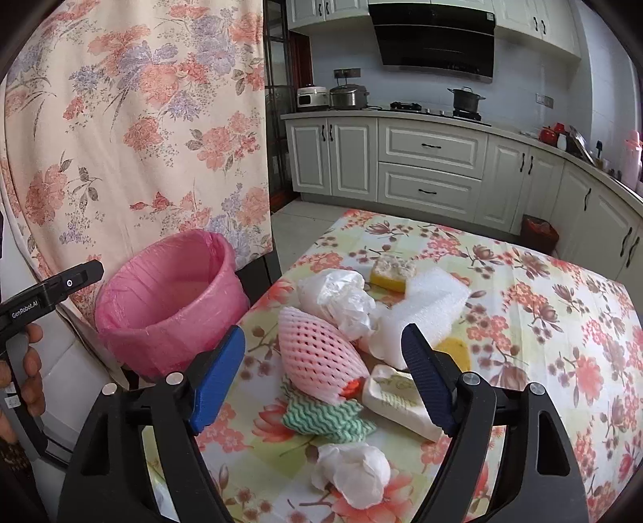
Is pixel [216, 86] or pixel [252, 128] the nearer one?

Going with pixel [216, 86].

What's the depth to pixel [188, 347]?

Somewhere near 26 centimeters.

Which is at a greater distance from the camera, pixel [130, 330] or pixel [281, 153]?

Pixel [281, 153] is the more distant one.

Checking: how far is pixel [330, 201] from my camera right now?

Pixel [330, 201] sits about 199 centimeters away.

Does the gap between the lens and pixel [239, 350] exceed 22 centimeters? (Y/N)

N

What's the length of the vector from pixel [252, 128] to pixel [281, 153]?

About 166 centimeters, straight-line.

